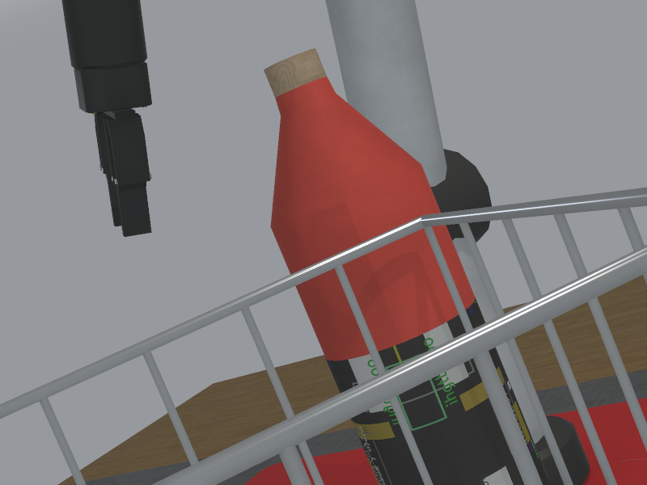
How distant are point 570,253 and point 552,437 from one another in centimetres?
13.0

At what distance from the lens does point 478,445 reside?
559 millimetres

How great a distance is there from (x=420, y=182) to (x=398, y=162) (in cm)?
1.7

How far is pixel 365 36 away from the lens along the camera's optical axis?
64.4cm

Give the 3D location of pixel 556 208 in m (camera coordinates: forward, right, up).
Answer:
(0.403, 0.086, 0.013)

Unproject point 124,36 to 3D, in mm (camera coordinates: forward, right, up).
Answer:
(896, -164, 169)

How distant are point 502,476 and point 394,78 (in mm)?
241

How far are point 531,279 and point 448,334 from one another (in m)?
0.11

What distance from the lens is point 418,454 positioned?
536mm

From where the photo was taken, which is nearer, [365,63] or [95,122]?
[365,63]

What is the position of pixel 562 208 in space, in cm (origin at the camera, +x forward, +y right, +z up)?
(39.9, 8.7, 1.2)

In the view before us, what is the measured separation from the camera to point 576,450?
69.2cm

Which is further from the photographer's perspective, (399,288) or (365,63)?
(365,63)

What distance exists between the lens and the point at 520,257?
453 mm

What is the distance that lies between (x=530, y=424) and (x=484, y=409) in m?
0.14

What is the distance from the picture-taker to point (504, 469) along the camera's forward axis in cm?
56.4

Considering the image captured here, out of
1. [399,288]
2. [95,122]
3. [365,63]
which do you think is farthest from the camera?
[95,122]

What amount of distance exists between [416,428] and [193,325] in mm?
132

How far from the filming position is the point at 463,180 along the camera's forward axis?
68.9 cm

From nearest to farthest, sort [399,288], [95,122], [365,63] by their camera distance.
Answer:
[399,288] → [365,63] → [95,122]

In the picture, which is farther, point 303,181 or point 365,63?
point 365,63

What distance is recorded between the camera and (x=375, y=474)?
1.942ft

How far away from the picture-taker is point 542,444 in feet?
2.26
